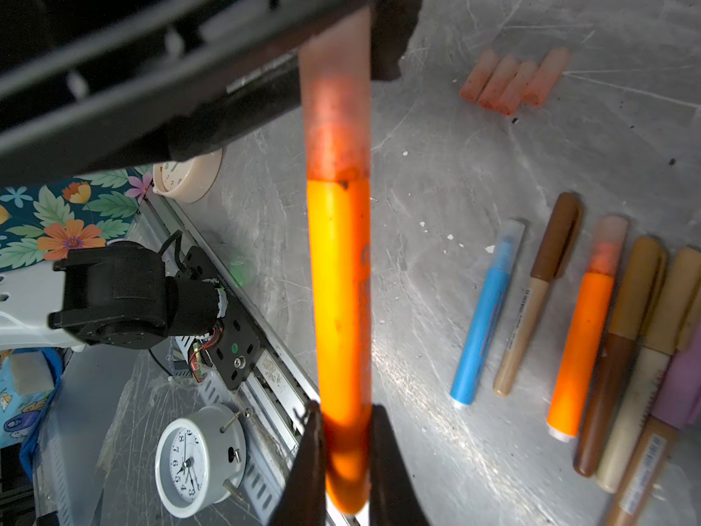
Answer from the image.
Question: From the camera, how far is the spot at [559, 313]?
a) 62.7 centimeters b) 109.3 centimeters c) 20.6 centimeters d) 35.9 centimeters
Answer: c

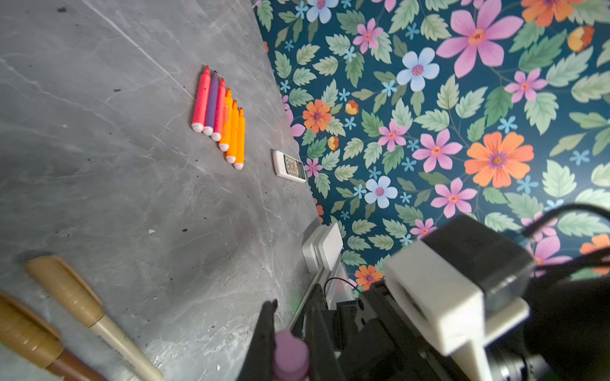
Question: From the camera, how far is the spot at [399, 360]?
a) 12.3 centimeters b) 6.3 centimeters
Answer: a

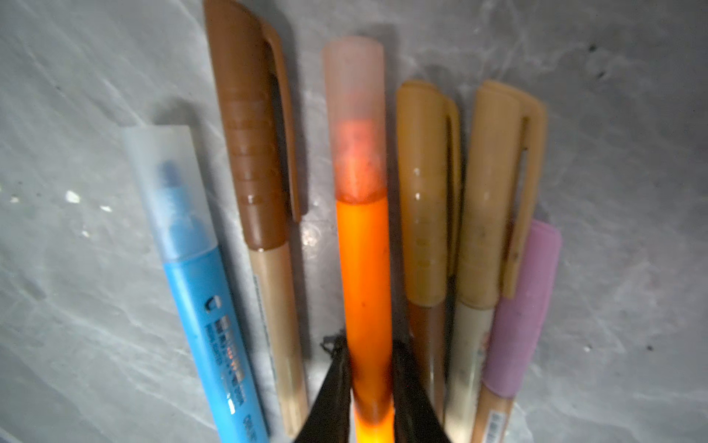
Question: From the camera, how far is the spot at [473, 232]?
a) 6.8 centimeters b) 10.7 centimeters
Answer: a

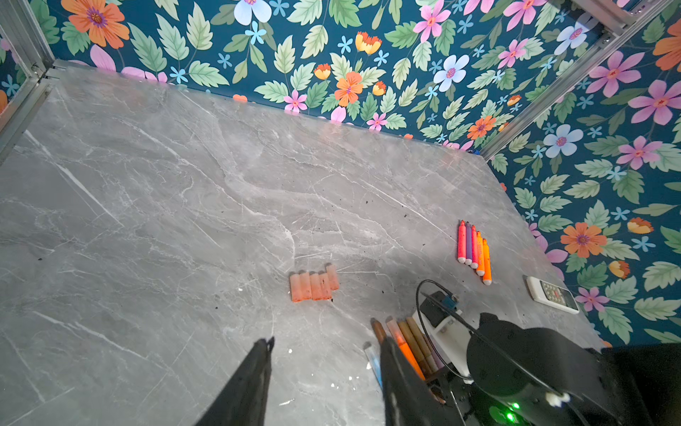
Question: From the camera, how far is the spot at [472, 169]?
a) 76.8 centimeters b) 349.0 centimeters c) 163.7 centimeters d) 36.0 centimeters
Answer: a

